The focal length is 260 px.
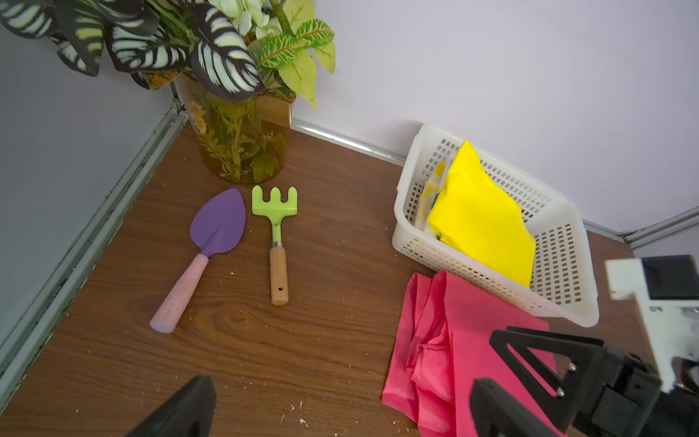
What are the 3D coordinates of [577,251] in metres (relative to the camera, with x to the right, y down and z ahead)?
(0.403, 0.055, 0.460)

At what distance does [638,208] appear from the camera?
0.657 m

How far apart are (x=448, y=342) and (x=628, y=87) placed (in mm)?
504

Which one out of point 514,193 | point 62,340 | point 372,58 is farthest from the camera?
point 514,193

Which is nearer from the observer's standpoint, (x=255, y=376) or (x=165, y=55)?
(x=165, y=55)

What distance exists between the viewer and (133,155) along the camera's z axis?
0.416 metres

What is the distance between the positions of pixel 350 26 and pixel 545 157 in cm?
48.1

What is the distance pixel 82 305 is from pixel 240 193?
0.241 metres

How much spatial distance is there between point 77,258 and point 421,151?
574mm

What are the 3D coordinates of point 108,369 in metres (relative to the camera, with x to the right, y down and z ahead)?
(-0.275, 0.160, 0.276)

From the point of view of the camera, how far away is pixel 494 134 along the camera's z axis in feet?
1.805

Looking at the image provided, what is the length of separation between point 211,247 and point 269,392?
0.203 m

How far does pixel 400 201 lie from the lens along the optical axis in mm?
393

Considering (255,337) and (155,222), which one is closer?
(255,337)

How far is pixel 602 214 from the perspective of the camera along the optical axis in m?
0.690

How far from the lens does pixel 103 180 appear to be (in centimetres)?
37.0

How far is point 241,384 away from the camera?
11.92 inches

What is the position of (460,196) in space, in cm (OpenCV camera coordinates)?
(18.8, -3.4, 44.1)

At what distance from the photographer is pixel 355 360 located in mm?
357

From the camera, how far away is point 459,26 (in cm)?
42.0

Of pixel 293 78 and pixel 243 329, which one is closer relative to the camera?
pixel 293 78

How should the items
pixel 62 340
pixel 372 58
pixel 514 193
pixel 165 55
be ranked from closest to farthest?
pixel 165 55 → pixel 62 340 → pixel 372 58 → pixel 514 193

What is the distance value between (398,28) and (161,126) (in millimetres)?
438
